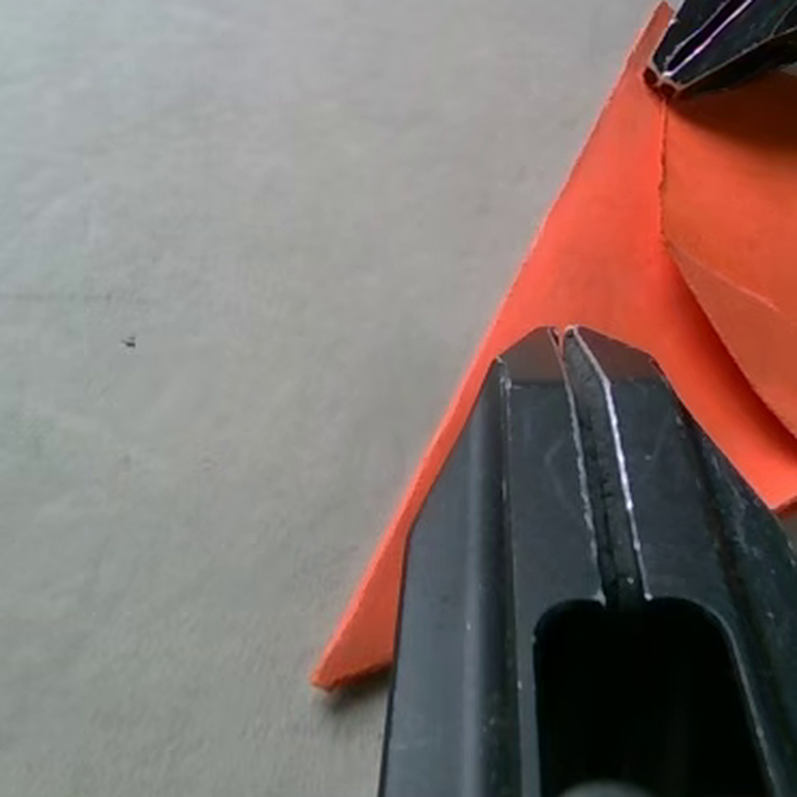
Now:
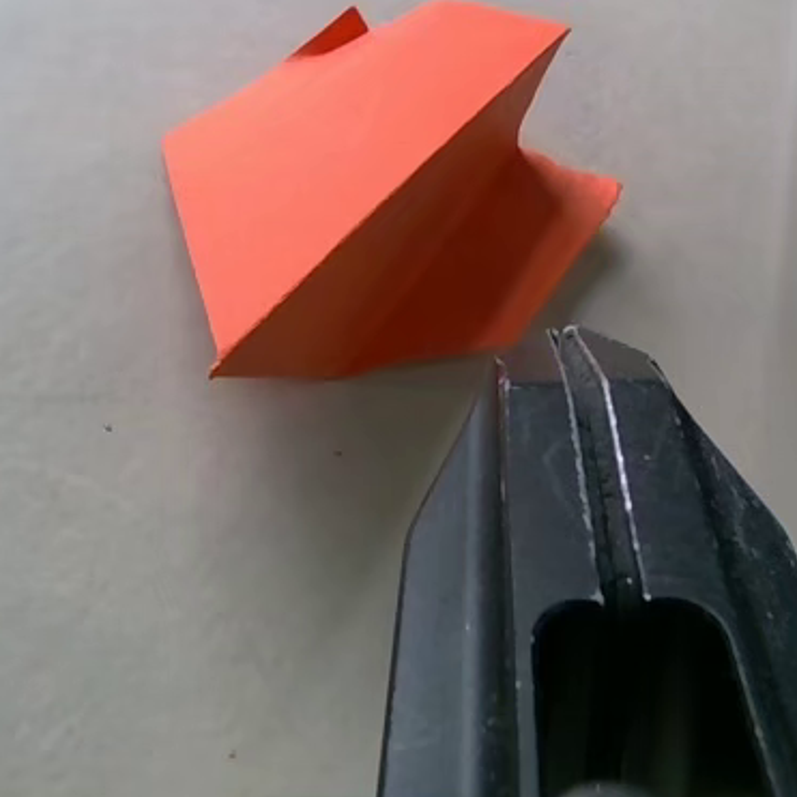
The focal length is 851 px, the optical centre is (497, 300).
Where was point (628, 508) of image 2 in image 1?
on the gripper
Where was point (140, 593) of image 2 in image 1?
[171, 607]
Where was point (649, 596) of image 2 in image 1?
on the gripper
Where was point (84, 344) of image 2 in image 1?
[96, 220]
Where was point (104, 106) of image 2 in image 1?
out of view
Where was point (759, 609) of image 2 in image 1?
on the gripper
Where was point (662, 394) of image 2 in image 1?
on the gripper
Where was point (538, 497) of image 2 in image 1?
on the gripper
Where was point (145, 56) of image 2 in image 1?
out of view
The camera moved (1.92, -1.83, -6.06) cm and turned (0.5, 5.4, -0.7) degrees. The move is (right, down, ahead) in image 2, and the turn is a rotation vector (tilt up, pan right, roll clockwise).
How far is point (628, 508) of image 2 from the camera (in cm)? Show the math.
Match in image 1: it moves with the camera, so can't triangulate
Depth by eye ≈ 6.4 cm
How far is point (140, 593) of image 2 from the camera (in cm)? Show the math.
Match in image 1: (171, 607)
Lens distortion: small
With the camera's turn undone = (171, 607) rotated by (-0.5, -5.4, 0.7) degrees = (70, 624)
Parallax in x = 70 - 140 = -70 px
Pixels from centre = 70 - 497 = -427 px
Depth = (focal length * move right - pixels from centre * move ahead) / parallax = (851 * 1.92 - (-427) * (-6.06)) / (-70) = (1633.92 - 2587.62) / (-70) = -953.7 / (-70) = 13.6 cm
